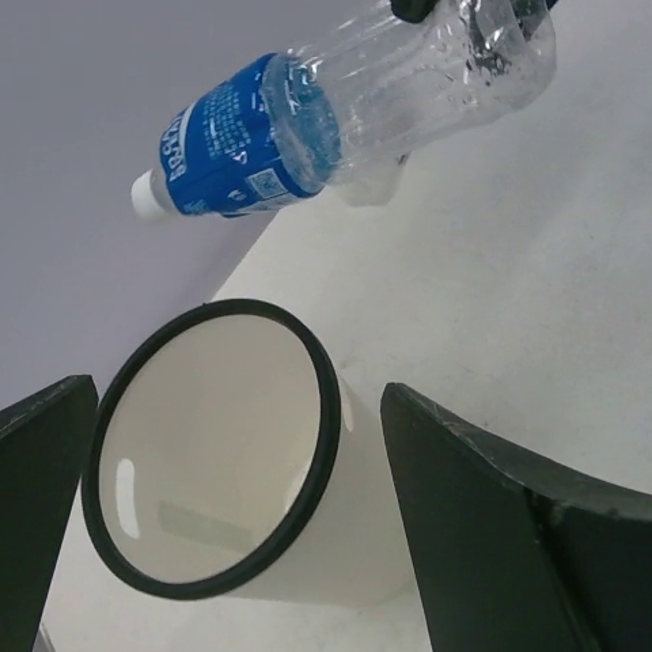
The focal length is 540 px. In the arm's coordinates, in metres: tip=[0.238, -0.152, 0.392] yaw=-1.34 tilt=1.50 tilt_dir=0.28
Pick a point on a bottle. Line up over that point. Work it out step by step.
Bottle: pixel (315, 114)
Going straight down, the gripper lands at: (515, 591)
Gap right in the image ≈ 0.028 m, after correcting for the viewing angle (in raw pixels, the point is left of the landing spot)
Gap up in the image ≈ 0.120 m
Image right, in the arm's axes = (cos(yaw), sin(yaw)) = (cos(-1.34), sin(-1.34)) = (0.229, -0.973)
Image up, in the arm's axes = (-sin(yaw), cos(yaw)) = (0.973, 0.229)
Move = gap right × image right + gap up × image up = 0.028 × (0.229, -0.973) + 0.120 × (0.973, 0.229) = (0.123, 0.000) m
Goal = tip + move = (0.238, -0.152) + (0.123, 0.000) = (0.361, -0.152) m
Length of the move = √(0.123² + 0.000²) = 0.123 m
Lined up before the move (within 0.02 m)? 0.123 ≥ 0.02, so no
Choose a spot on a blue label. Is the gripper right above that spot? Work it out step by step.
Blue label: pixel (224, 169)
Going straight down, the gripper lands at: (515, 591)
Gap right in the image ≈ -0.015 m
Gap up in the image ≈ 0.112 m
Image right, in the arm's axes = (cos(yaw), sin(yaw)) = (cos(-1.34), sin(-1.34)) = (0.229, -0.973)
Image up, in the arm's axes = (-sin(yaw), cos(yaw)) = (0.973, 0.229)
Move = gap right × image right + gap up × image up = -0.015 × (0.229, -0.973) + 0.112 × (0.973, 0.229) = (0.106, 0.040) m
Goal = tip + move = (0.238, -0.152) + (0.106, 0.040) = (0.344, -0.112) m
Length of the move = √(0.106² + 0.040²) = 0.113 m
Lined up (within 0.02 m)? 0.113 ≥ 0.02, so no
